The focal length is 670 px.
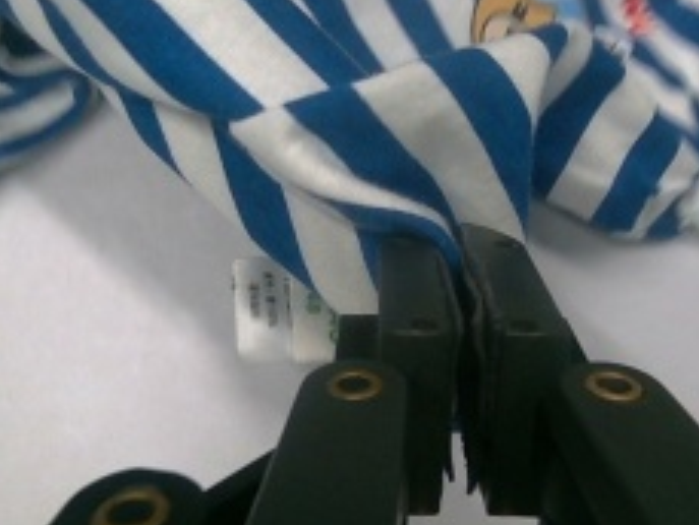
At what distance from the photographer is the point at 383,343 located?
0.237ft

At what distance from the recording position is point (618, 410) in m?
0.062

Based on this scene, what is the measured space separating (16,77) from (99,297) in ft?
0.200

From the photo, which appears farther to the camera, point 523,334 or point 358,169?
point 358,169

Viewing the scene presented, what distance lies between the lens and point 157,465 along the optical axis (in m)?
0.126

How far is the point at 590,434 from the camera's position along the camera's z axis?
5.9cm

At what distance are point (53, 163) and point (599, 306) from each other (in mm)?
124

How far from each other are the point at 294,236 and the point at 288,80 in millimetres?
23

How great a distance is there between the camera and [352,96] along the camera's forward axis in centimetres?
9.1

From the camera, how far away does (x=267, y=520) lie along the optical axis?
5.1cm

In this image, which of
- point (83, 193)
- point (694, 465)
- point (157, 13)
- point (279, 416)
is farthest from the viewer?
point (83, 193)

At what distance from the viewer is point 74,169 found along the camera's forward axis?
15.5cm

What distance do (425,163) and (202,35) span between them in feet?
0.118

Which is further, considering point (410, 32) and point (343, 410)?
point (410, 32)

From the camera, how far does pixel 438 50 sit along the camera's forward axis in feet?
0.473

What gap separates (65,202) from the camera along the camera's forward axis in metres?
0.151

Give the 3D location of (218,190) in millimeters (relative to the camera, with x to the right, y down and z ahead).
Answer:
(-20, -11, 103)

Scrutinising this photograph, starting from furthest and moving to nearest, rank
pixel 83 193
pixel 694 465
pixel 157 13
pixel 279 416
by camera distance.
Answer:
pixel 83 193 > pixel 279 416 > pixel 157 13 > pixel 694 465

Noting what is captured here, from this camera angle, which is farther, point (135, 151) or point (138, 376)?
point (135, 151)

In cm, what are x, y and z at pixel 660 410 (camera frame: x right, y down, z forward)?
(3.0, 1.4, 6.2)

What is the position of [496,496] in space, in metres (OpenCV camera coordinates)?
(0.017, 0.026, 0.074)

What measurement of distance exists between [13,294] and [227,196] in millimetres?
68

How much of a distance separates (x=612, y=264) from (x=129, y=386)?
100 mm
